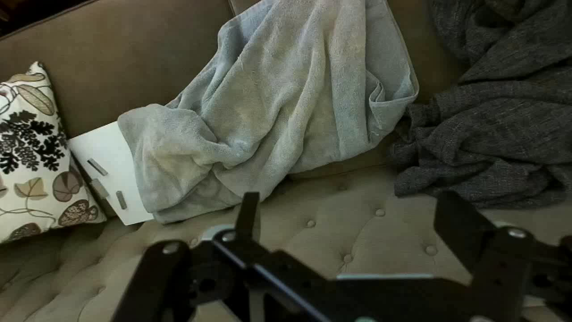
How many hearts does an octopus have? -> An octopus has three hearts.
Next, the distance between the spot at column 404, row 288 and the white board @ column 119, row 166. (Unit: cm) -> Around 96.9 centimeters
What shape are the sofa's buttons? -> The buttons are round.
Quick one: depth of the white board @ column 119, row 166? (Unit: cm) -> Around 91.9 centimeters
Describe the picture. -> A black gripper is over a tufted beige sofa holding a patterned pillow, a white board partly under a light grey towel, and a crumpled dark grey cloth.
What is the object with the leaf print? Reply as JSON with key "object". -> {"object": "pillow"}
